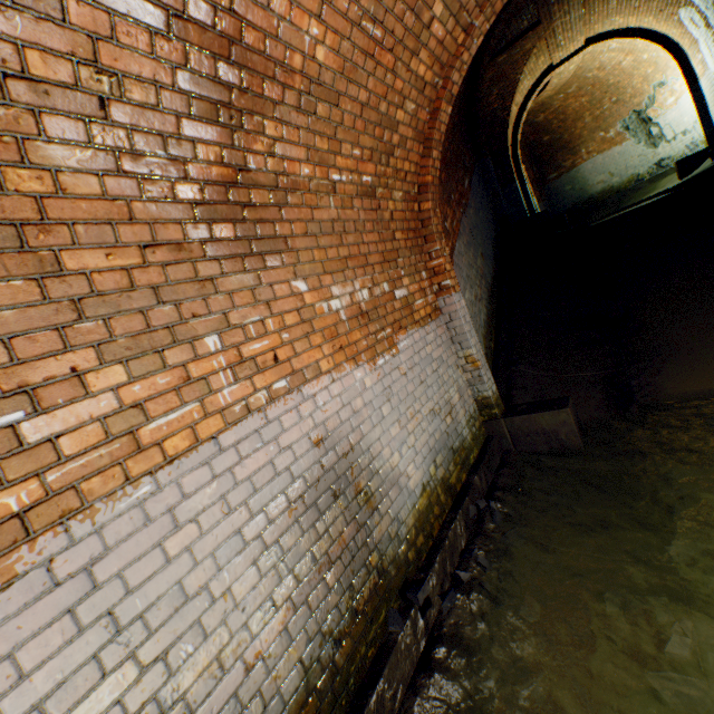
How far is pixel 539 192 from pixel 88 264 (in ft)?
58.4

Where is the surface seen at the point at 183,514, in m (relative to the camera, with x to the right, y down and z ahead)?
(-0.75, 0.68, 1.54)

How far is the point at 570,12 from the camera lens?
27.2ft

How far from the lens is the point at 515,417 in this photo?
4.07 m

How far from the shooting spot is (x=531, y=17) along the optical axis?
8.01 m

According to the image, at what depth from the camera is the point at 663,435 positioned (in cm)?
379

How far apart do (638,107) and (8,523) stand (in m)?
17.6

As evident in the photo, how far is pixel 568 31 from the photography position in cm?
905

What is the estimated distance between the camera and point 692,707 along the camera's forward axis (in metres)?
1.80

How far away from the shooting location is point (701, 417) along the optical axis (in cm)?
369

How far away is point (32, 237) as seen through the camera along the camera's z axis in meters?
1.28

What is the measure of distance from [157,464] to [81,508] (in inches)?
11.1

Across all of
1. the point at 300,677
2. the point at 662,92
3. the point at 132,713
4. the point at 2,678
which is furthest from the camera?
the point at 662,92

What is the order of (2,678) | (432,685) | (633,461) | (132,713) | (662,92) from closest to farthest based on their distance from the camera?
(2,678), (132,713), (432,685), (633,461), (662,92)

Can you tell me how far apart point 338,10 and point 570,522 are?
425 centimetres

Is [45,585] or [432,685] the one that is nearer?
[45,585]

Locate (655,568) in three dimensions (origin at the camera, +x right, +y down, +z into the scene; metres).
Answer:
(2.15, 1.52, 2.57)

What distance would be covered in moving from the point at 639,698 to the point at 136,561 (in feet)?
8.71

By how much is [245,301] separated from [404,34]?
245 cm

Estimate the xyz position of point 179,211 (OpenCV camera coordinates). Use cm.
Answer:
(-86, -70, 172)

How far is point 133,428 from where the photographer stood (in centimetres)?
146

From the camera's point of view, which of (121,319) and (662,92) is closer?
(121,319)
